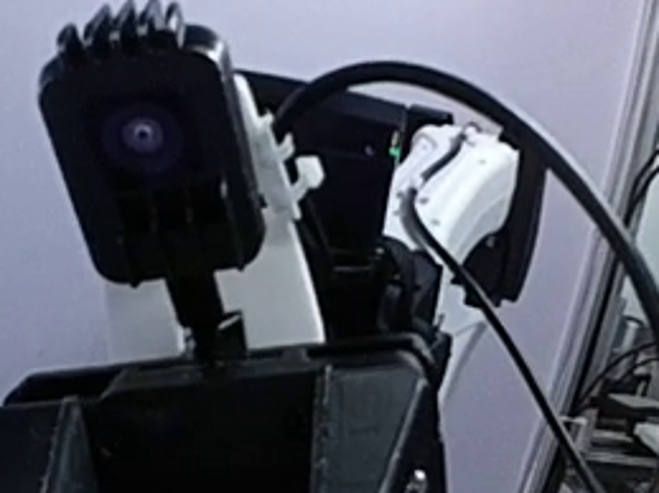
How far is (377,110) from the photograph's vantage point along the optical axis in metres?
0.255

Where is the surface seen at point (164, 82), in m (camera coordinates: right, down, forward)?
(-0.030, -0.031, 0.158)

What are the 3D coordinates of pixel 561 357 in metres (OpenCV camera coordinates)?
(0.225, 0.103, 0.816)

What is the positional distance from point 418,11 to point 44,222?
1.181ft

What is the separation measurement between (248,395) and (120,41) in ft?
0.249

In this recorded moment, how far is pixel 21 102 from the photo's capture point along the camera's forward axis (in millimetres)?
663

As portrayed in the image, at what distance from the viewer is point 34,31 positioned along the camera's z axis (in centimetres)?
65.6

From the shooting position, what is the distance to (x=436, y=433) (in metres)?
0.170

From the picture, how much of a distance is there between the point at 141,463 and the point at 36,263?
54.7 centimetres

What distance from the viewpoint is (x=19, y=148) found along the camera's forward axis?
0.670 metres

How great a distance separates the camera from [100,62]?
15.4 cm

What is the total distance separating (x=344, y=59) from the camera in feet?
2.353

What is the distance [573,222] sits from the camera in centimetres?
79.3

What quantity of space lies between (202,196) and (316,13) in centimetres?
56.4

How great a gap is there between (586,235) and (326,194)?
1.958ft

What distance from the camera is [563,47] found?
0.758 m

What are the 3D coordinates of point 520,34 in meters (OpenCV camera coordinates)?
(0.170, -0.189, 0.747)
